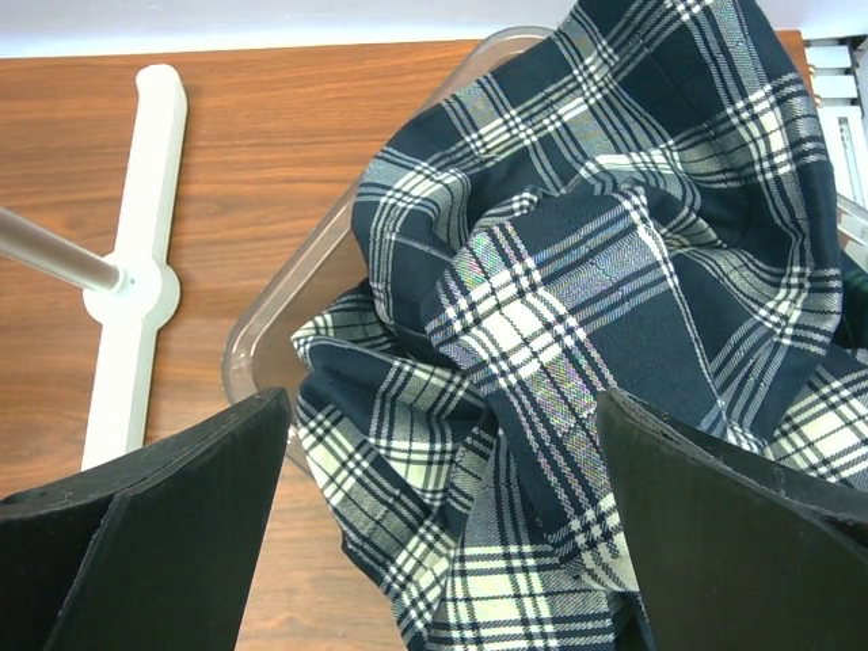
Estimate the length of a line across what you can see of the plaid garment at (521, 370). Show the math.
Actual size ~ 27.0 cm
Edge pixels: (325, 494), (833, 176)
Apparent size = sqrt((833 - 325)**2 + (494 - 176)**2) = 599 px
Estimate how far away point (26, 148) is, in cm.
43.9
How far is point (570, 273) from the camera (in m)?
0.193
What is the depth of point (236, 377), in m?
0.296
